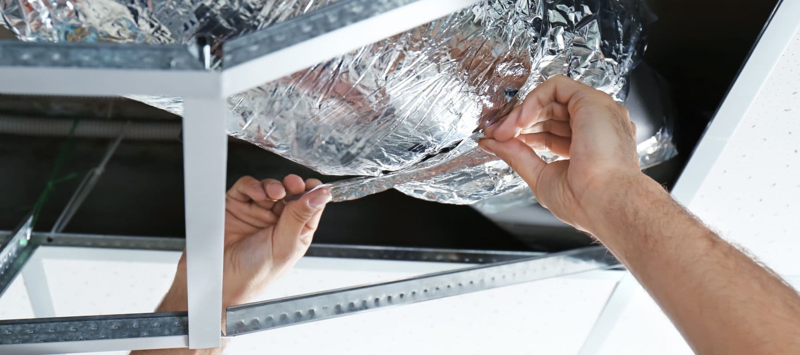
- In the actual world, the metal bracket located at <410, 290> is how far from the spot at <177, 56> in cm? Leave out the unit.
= 48.4
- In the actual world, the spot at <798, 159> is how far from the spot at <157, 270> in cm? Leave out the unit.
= 87.5
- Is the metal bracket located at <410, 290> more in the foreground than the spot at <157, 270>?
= yes
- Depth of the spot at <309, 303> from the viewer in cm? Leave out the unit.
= 85.5
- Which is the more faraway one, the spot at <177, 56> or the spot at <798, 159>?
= spot at <798, 159>
